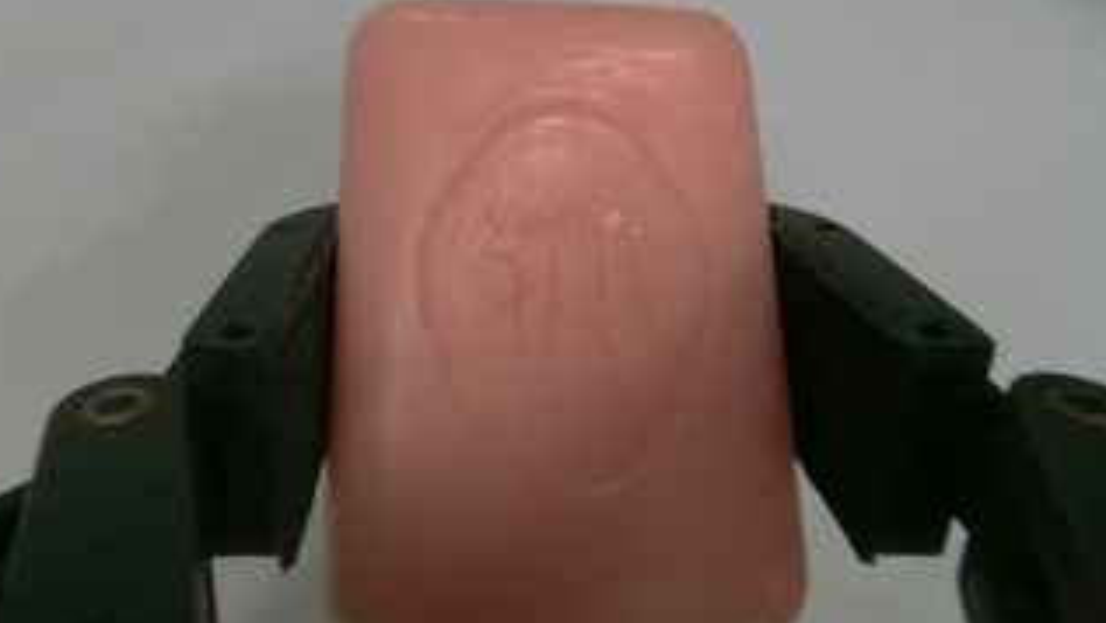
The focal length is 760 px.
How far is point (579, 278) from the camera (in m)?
0.082
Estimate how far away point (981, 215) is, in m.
0.165
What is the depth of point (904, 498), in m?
0.072
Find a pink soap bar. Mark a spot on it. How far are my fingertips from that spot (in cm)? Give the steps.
Where the fingertips would meet: pixel (530, 267), depth ≈ 11.4 cm
Pink soap bar: pixel (565, 460), depth ≈ 7.8 cm
Forward = object depth - fingertip depth = 7.8 - 11.4 = -3.6 cm
Right of the fingertips ≈ 0.1 cm
Down from the fingertips ≈ 1.7 cm
Distance = sqrt(forward^2 + right^2 + down^2) = sqrt((-3.6)^2 + 0.1^2 + 1.7^2) = 4.0 cm
